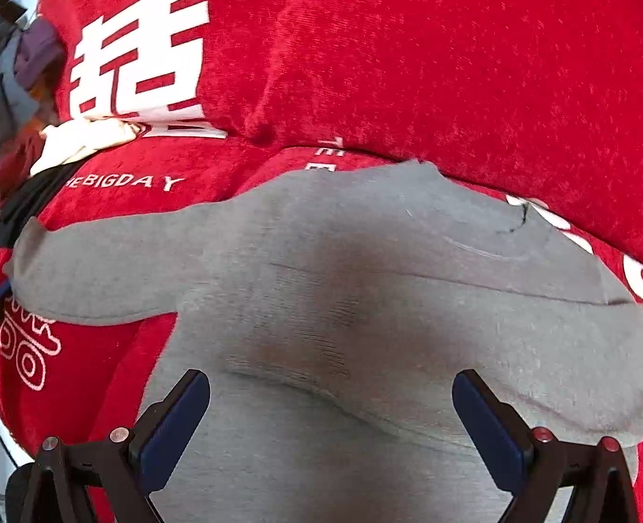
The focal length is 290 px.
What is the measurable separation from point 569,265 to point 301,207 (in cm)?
26.3

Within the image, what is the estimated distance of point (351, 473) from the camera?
0.131 metres

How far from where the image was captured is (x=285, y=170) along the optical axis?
315 millimetres

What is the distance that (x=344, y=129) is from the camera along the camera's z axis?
286mm

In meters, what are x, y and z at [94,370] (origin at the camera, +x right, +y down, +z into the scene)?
(-0.211, 0.093, 0.192)

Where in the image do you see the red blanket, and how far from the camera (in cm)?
(430, 63), 19.2 cm

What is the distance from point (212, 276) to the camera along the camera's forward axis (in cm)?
21.0

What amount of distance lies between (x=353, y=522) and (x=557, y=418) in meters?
0.149

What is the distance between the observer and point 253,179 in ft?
1.082

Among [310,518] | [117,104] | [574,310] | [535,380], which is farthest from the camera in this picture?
[117,104]

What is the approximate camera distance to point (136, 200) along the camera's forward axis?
0.952ft

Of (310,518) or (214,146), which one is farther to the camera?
(214,146)

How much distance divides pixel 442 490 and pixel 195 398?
0.146 metres

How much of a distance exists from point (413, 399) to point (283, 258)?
13.3cm

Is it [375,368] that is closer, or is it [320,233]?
[375,368]

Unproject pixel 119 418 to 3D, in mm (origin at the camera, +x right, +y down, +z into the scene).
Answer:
(-166, 121, 167)

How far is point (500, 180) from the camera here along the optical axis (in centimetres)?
25.3

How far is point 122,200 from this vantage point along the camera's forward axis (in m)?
0.289
